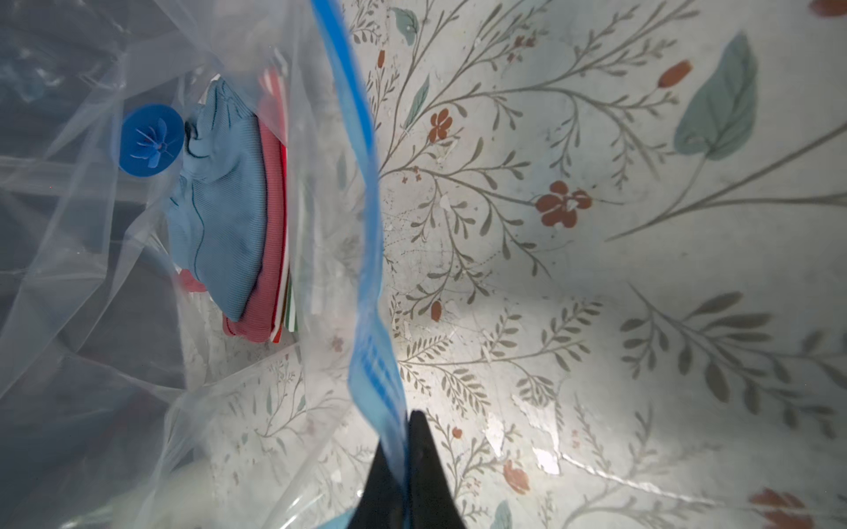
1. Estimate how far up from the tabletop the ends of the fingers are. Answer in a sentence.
The fingertips are 63 mm off the tabletop.
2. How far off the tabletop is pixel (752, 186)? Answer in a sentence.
Relative to the tabletop, the height of pixel (752, 186) is 0 mm.
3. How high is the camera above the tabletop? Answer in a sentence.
The camera is 133 mm above the tabletop.
